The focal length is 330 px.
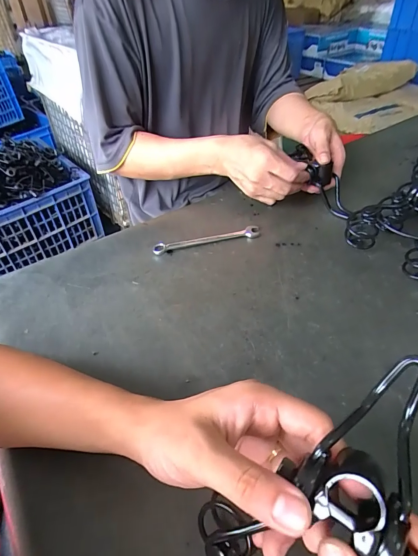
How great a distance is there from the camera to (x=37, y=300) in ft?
1.415

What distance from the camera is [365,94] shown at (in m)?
2.285

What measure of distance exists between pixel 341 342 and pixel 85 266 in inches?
13.94

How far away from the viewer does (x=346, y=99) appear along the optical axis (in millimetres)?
2215

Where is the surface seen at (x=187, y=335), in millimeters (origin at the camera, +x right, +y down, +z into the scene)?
(-25, 67, 388)

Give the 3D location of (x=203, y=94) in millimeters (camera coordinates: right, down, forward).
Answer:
(-11, -385, 697)

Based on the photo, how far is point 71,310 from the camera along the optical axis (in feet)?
1.386

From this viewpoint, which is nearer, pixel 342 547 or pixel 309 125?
pixel 342 547

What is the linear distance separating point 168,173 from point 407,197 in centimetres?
38.3

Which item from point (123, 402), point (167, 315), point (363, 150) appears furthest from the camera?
point (363, 150)

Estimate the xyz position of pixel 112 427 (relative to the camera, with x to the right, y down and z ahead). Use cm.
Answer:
(-6.8, 10.6, 23.5)

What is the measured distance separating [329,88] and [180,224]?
2097 millimetres

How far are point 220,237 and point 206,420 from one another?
0.351 m

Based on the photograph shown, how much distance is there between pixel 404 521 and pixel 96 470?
237 mm

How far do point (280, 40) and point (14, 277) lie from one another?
0.680m

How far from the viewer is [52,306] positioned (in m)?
0.425

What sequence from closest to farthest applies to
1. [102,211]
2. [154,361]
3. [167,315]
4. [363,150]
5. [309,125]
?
[154,361], [167,315], [309,125], [363,150], [102,211]

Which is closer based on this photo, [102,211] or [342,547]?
[342,547]

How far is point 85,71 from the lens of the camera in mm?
572

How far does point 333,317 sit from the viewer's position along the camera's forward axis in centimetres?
40.2

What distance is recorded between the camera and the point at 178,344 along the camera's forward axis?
38.1cm

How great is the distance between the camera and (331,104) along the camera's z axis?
216.4 centimetres

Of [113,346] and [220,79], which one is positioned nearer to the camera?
[113,346]
